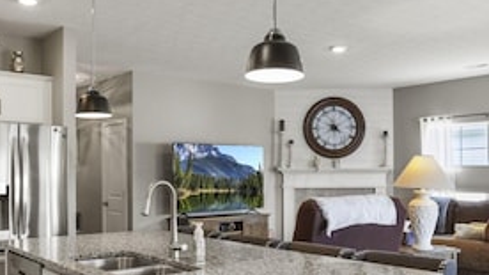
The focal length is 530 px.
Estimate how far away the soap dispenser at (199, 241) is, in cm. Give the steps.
Edge pixels: (197, 221), (201, 265)
Actual span ≈ 21.1 cm
Span in pixels = √((201 - 197)² + (265 - 221)²) = 44 px
Distance = focal length · actual span / span in pixels = 530 · 21.1 / 44 = 254.2 cm
